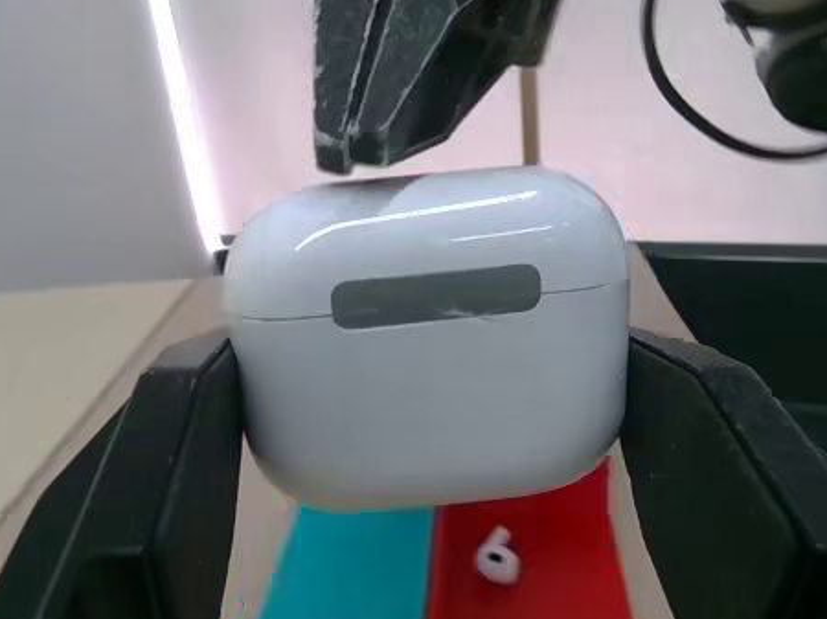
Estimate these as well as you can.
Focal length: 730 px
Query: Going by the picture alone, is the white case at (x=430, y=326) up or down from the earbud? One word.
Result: up
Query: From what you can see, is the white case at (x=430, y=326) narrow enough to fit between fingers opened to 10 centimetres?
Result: yes
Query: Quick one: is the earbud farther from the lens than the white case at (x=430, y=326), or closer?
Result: farther
